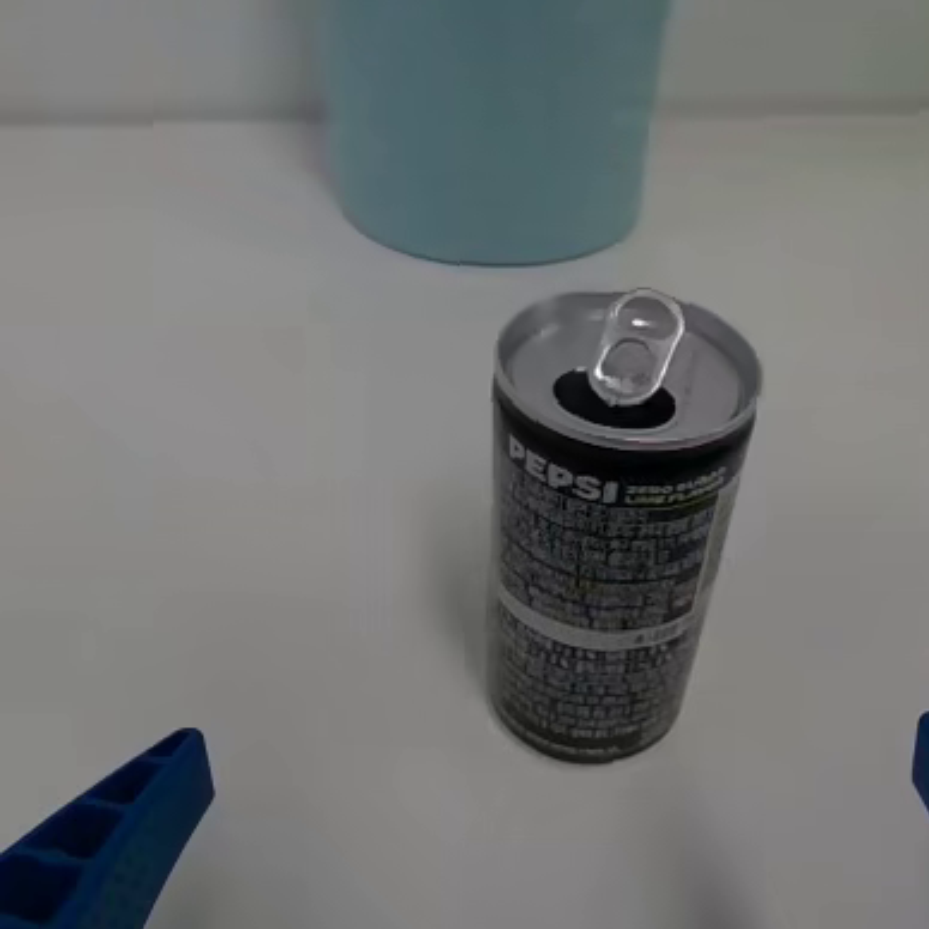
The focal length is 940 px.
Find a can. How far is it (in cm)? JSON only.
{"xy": [618, 525], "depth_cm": 17.4}
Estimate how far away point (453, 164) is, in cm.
38.3
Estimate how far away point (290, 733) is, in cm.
21.6
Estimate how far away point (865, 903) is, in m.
0.194
